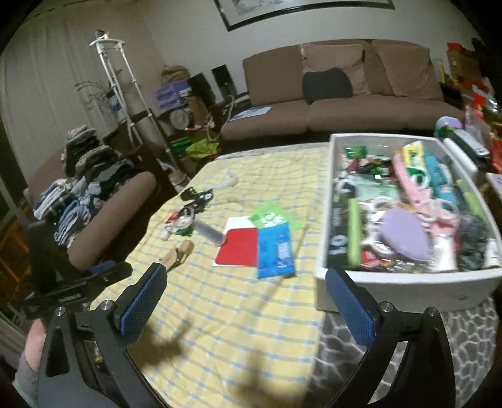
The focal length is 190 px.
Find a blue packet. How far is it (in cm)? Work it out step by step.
Pixel: (276, 251)
Edge pixels: (257, 252), (291, 248)
Size in pixels = √((291 − 257)² + (252 − 248)²) = 34 px
Physical size ≈ 6.4 cm
Distance = focal length × physical size ÷ size in pixels = 190 × 6.4 ÷ 34 = 35.8 cm
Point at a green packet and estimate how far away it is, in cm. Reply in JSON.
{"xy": [270, 218], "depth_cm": 42.0}
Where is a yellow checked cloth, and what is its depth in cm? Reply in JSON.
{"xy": [225, 313], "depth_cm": 28.3}
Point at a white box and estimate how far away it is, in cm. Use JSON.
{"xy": [405, 282], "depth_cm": 13.5}
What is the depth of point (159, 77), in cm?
168.8
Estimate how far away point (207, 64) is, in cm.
160.8
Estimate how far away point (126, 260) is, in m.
0.469
